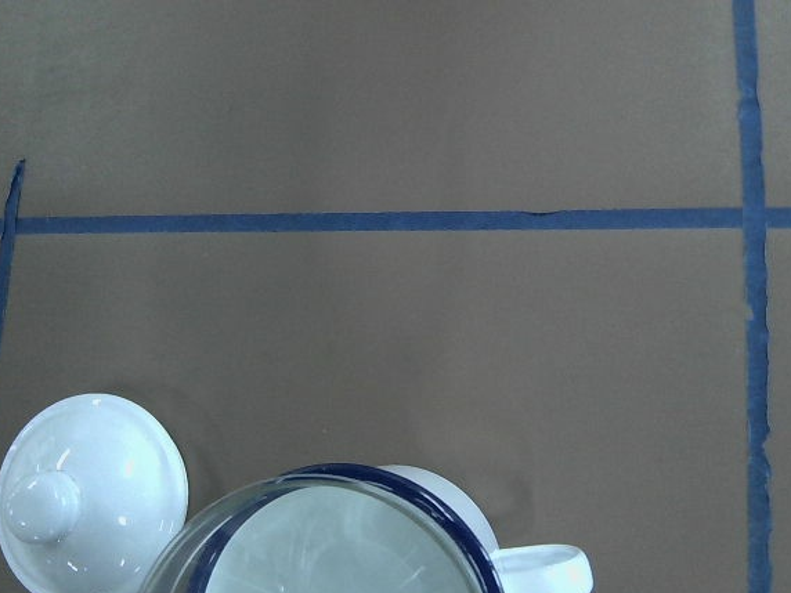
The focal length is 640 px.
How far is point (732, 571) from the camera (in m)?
0.28
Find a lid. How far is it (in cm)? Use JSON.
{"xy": [90, 494], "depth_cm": 32.2}
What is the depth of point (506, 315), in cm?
31.3
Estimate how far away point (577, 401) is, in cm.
30.1
